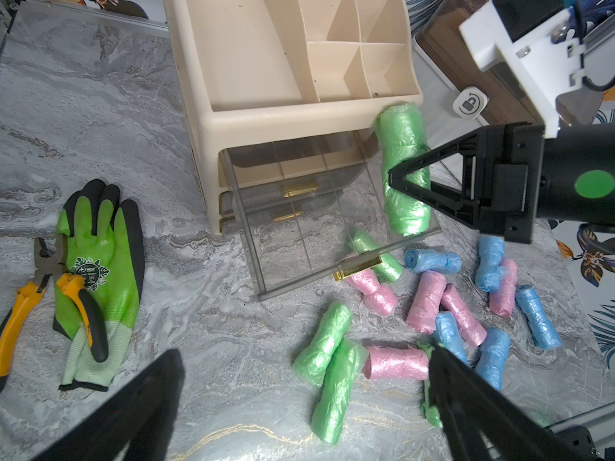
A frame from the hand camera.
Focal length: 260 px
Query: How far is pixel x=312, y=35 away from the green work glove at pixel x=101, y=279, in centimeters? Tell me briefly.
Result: Somewhere around 36.7 cm.
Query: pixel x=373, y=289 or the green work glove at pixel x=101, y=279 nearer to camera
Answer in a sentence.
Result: The green work glove at pixel x=101, y=279 is nearer the lens.
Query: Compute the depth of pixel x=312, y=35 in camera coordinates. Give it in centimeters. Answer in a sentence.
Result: It's 24.5 cm away.
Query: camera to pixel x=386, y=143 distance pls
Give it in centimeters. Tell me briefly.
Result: Estimated at 23.0 cm.
